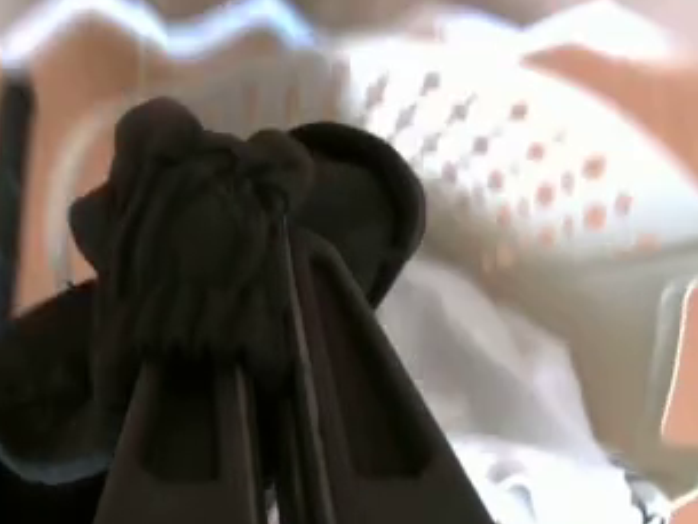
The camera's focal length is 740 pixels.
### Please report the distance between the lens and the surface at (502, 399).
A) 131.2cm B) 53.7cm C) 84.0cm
B

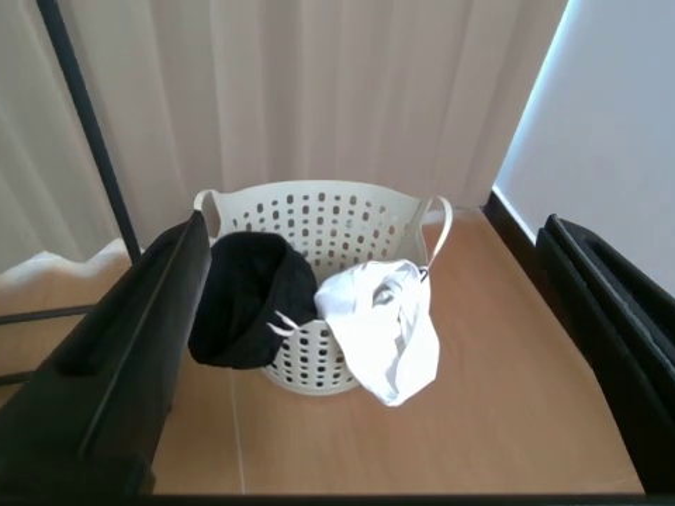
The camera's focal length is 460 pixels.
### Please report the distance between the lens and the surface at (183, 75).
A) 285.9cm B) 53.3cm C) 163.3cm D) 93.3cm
D

